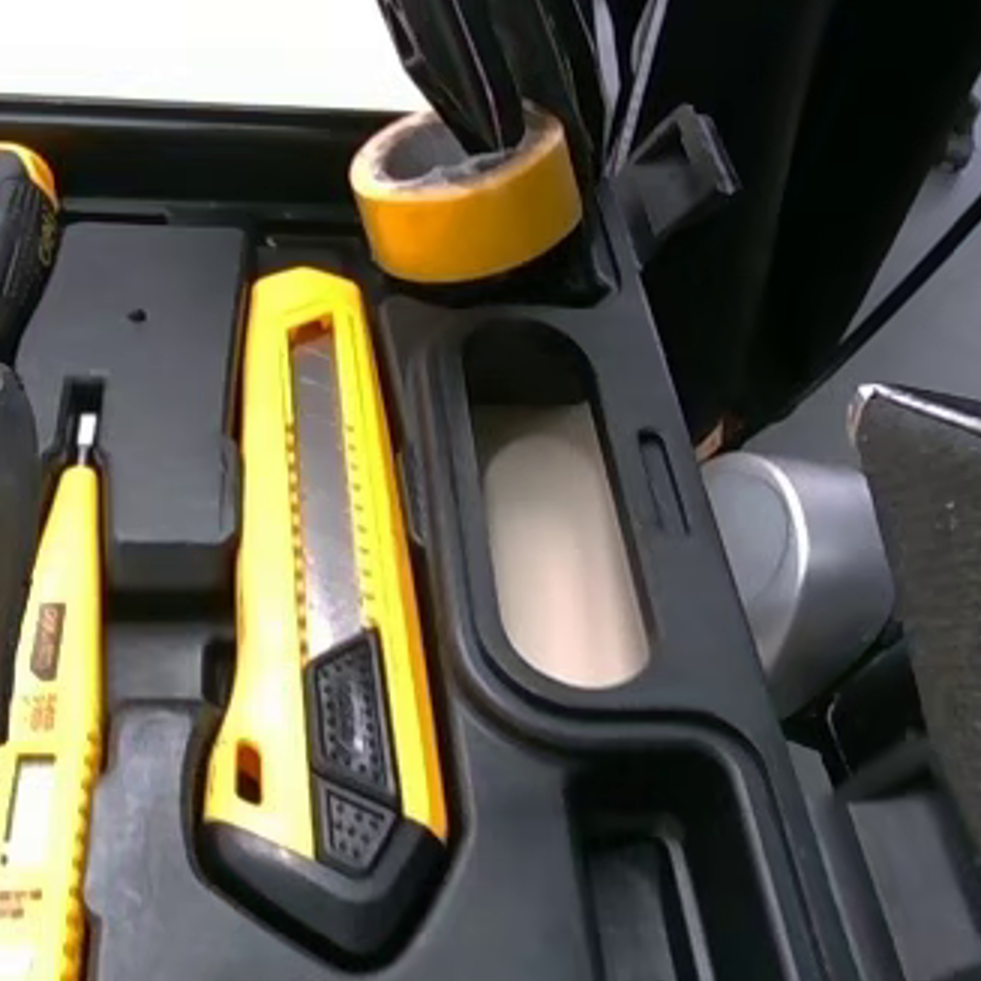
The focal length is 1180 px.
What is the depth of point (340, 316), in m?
0.241
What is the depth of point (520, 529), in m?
0.222
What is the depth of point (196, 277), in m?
0.244
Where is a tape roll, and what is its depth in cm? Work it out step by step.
Position in the image: (454, 217)
Opposite edges: (360, 218), (572, 165)
Apparent size = sqrt((572 - 360)**2 + (218 - 165)**2) = 219 px
Real size ~ 4.4 cm
Distance = focal length * real size / apparent size = 1180 * 4.4 / 219 = 23.7 cm
